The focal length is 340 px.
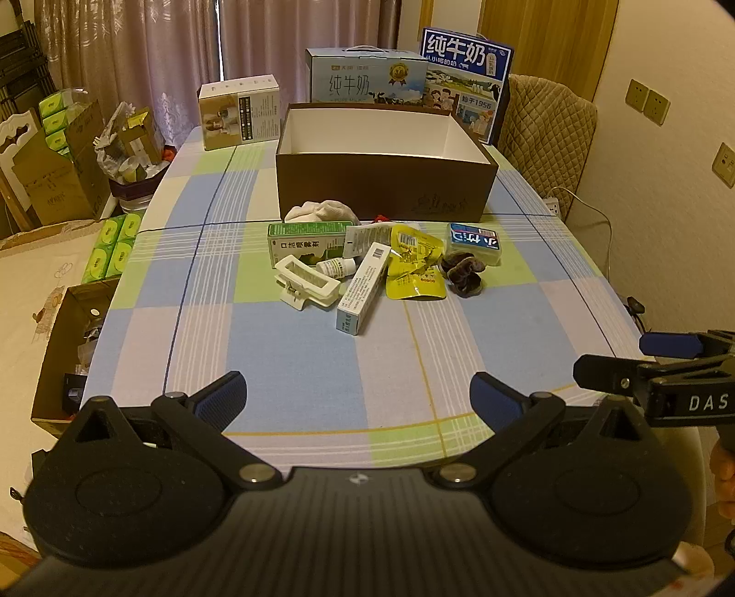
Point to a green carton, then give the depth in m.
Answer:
[306,246], 0.441 m

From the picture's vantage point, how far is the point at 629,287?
33.56 inches

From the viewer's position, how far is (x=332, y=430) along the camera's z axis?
1.047 ft

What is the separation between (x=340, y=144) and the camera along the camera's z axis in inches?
26.80

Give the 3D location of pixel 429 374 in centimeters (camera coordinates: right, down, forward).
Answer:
(7.8, 9.1, 36.8)

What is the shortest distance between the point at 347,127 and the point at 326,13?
109.2 centimetres

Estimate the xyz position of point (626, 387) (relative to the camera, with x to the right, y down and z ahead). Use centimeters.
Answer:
(13.4, 4.8, 12.9)

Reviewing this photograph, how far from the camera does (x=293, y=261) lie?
0.436 m

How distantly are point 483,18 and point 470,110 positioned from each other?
29.0 centimetres

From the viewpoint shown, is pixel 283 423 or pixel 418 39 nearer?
pixel 283 423

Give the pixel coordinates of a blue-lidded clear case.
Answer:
[476, 244]

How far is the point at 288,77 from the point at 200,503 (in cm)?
177.6

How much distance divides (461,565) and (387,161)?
48.7 centimetres

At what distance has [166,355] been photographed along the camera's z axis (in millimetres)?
355

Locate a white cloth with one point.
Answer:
(322, 211)

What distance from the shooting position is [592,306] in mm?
453

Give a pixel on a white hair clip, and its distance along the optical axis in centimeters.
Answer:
(306, 283), 41.1 centimeters

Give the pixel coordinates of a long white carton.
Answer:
(363,290)

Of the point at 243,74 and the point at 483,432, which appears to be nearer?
the point at 483,432

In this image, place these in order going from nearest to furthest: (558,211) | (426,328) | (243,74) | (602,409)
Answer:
(602,409) → (426,328) → (558,211) → (243,74)

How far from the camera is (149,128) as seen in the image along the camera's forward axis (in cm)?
96.8

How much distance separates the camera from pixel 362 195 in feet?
1.672

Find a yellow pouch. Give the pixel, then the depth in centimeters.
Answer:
[414,264], 45.3 centimeters
